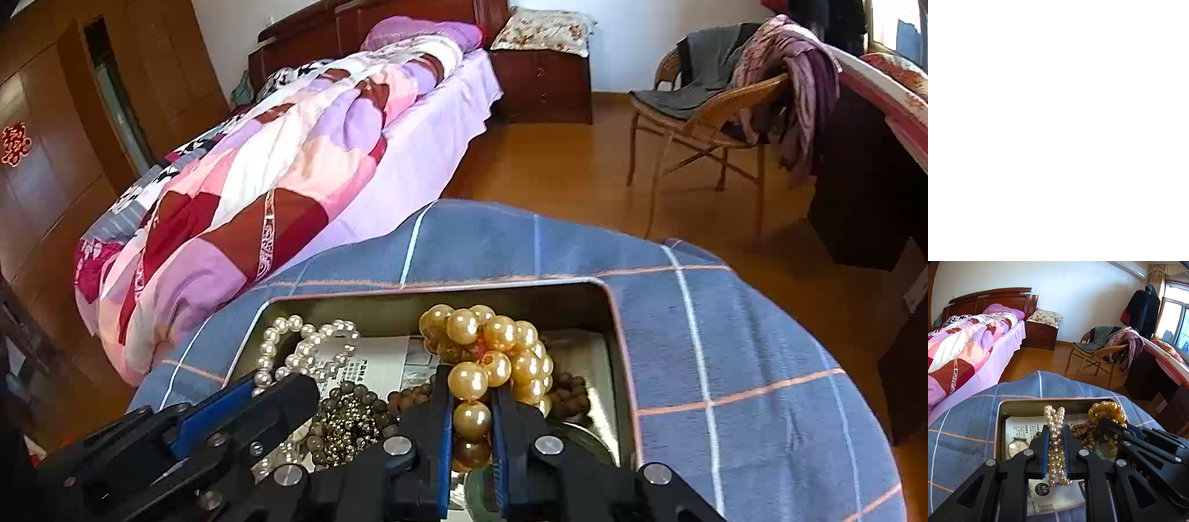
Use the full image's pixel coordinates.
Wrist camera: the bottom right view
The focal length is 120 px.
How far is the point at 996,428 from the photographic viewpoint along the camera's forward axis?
0.127 metres

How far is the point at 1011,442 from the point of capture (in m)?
0.150

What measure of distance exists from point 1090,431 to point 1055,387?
0.406 ft

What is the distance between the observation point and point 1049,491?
0.117 metres

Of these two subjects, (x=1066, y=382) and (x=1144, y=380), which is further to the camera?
(x=1144, y=380)

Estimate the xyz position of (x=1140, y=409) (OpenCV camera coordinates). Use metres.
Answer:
(0.215, 0.044, 0.266)

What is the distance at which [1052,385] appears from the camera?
264mm

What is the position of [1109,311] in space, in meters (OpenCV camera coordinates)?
(0.980, -1.540, 1.852)

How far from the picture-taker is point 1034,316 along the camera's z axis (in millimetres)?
1617

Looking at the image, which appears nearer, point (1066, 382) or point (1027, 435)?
point (1027, 435)

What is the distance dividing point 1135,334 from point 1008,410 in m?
1.139

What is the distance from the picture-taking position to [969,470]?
0.352 ft

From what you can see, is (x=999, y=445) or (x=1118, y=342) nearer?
(x=999, y=445)

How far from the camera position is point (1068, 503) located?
10.6cm

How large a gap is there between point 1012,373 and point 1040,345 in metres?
0.838

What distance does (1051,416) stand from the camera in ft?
0.385

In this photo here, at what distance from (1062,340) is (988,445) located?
233.0 cm

